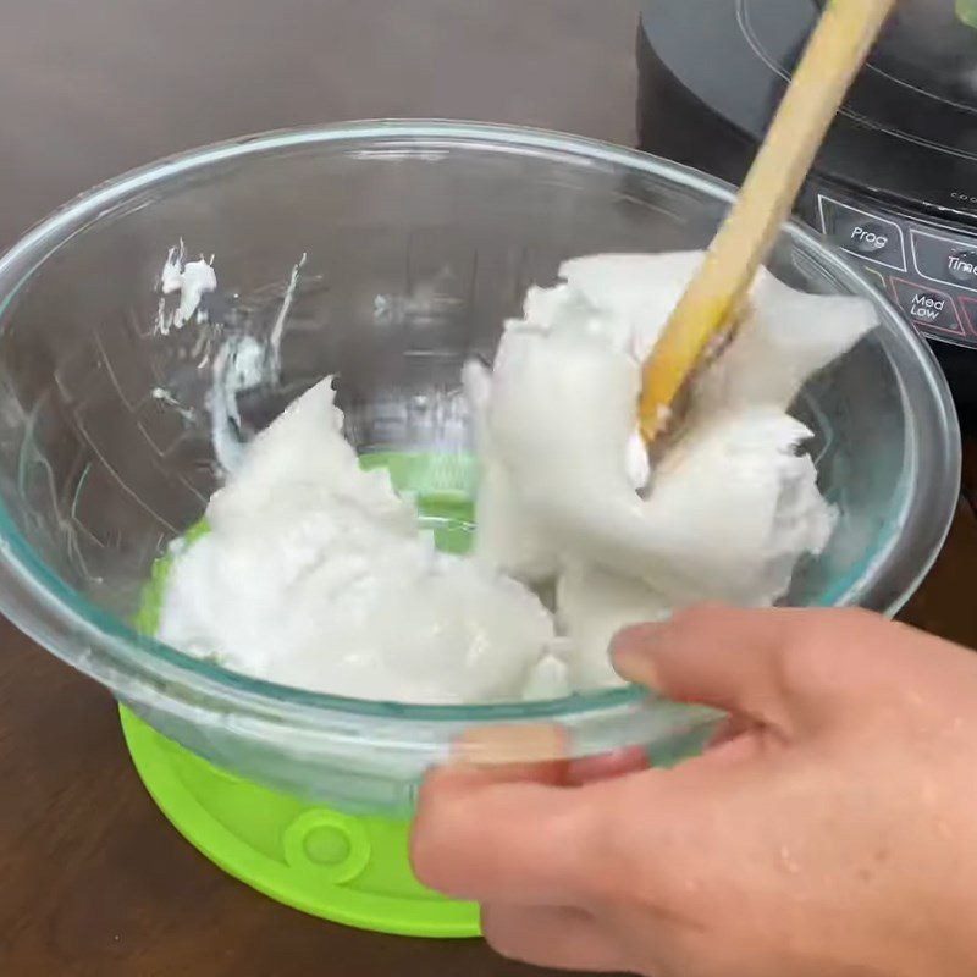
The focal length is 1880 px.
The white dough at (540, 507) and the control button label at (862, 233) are 0.112 m apart.
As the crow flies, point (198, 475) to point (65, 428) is 0.055 m.
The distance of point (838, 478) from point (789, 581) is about 0.034 m.
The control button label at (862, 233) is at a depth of 0.481 m.
